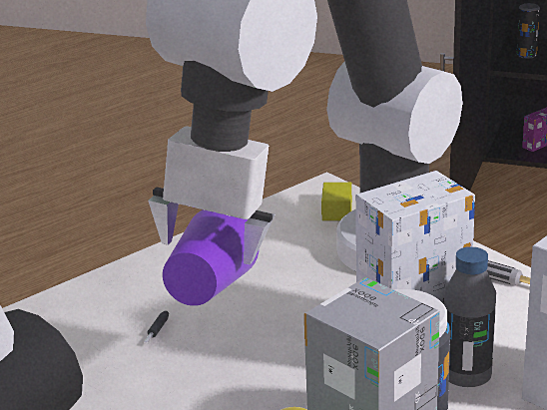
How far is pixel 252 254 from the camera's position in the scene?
1101 millimetres

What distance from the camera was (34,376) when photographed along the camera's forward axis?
2.716 feet

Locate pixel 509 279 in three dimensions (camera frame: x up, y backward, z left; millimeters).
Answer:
(-83, -1302, -261)

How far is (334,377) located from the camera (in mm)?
901

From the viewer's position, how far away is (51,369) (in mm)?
839

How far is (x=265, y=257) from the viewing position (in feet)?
4.552

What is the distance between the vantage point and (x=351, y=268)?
4.420 ft

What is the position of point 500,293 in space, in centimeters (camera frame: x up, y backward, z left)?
(-9.8, -129.5, -25.0)

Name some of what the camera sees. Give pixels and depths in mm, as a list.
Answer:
- cup (206,258): 1077 mm
- box (374,394): 873 mm

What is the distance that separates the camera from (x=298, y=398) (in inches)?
45.07

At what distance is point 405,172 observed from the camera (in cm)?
129.5
